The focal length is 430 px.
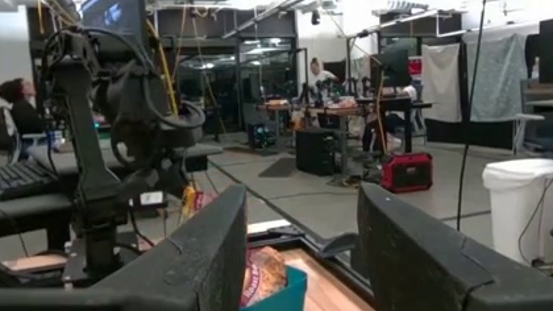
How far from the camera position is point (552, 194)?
2275 mm

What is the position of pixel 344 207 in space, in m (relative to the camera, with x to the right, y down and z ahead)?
(0.577, 0.437, 3.685)

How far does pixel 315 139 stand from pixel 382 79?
39.28 inches

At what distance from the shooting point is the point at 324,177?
4.68m

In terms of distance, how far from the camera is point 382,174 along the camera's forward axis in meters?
4.27

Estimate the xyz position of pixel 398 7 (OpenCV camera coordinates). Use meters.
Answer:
(1.601, -1.947, 5.492)

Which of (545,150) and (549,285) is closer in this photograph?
(549,285)

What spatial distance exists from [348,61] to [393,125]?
3.898ft

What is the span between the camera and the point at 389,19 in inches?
217.54

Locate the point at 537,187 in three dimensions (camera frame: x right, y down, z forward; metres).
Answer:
(1.375, 0.166, 2.271)

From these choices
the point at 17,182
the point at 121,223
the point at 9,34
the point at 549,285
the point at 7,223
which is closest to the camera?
the point at 549,285

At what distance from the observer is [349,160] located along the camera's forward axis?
4862 mm

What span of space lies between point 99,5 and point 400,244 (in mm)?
1498

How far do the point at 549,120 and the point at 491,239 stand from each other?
1.23 m

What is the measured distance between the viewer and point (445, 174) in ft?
15.06

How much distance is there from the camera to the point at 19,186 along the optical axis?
109.8cm

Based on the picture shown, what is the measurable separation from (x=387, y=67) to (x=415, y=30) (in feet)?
4.04

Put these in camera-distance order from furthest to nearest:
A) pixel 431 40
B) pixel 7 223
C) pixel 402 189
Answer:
pixel 431 40 > pixel 402 189 > pixel 7 223

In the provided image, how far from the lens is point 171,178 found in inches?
24.57

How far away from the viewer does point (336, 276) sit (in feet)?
2.37

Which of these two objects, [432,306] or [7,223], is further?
[7,223]

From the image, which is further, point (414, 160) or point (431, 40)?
point (431, 40)

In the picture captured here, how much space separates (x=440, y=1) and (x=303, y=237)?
547.8 centimetres
